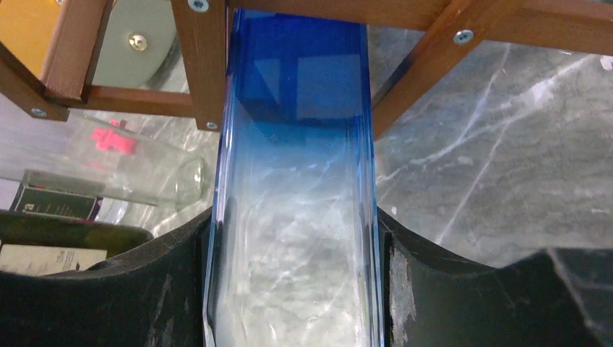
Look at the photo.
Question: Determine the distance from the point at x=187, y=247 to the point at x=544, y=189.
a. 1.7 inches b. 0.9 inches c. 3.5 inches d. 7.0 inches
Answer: d.

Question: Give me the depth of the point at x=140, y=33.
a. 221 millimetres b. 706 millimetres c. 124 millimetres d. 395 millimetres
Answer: d.

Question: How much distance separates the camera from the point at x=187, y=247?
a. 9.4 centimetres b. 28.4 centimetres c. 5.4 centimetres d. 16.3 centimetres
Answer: a.

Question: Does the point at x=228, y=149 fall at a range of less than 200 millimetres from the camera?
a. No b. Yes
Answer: b.

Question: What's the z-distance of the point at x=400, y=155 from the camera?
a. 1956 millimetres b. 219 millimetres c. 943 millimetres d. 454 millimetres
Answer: b.

